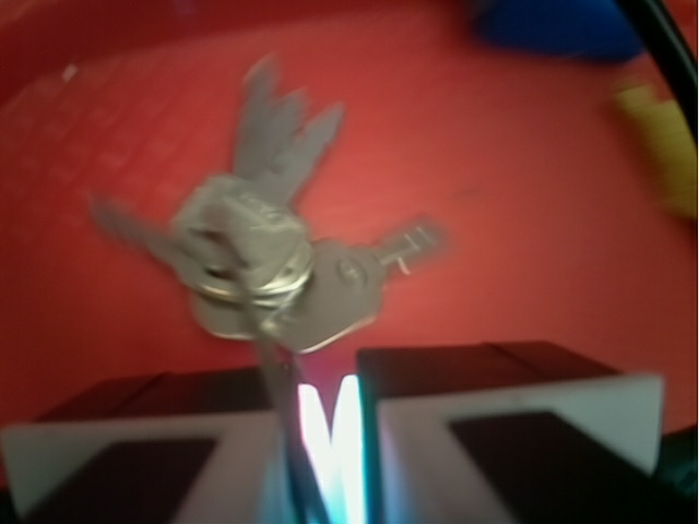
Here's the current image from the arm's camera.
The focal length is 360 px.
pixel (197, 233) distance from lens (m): 0.082
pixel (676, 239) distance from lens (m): 0.112
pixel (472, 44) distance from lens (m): 0.104
